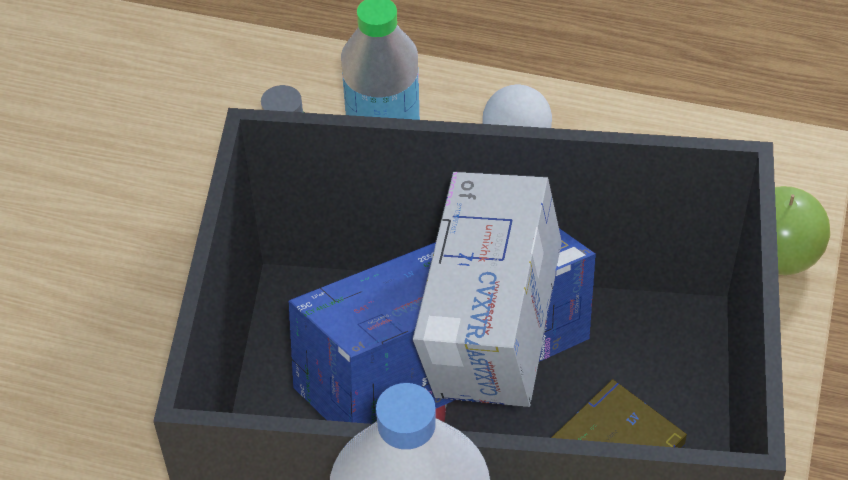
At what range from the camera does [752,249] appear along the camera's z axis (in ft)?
3.649

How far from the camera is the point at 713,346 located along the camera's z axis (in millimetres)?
1219

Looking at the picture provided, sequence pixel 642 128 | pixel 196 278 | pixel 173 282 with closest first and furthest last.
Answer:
1. pixel 196 278
2. pixel 173 282
3. pixel 642 128

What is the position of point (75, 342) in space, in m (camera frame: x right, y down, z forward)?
(-0.264, 0.078, 1.236)

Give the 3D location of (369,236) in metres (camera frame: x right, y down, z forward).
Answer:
(-0.041, -0.003, 1.234)

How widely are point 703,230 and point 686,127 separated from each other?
19.3 cm

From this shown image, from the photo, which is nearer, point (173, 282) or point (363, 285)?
point (363, 285)

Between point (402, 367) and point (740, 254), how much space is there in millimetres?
286

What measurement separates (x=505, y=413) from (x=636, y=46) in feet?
4.126

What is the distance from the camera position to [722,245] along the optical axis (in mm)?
1199

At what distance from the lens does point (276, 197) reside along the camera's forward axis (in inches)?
47.57

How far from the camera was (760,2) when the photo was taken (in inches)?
94.57

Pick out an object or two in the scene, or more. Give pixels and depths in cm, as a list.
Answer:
- bottle (380, 66): 124.2 cm

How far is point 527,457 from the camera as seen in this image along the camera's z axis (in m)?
0.980

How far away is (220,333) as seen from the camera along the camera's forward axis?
1.127 meters

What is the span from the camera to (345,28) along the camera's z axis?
238.5 cm

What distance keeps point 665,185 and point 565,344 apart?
13.3 centimetres

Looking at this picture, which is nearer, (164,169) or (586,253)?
(586,253)
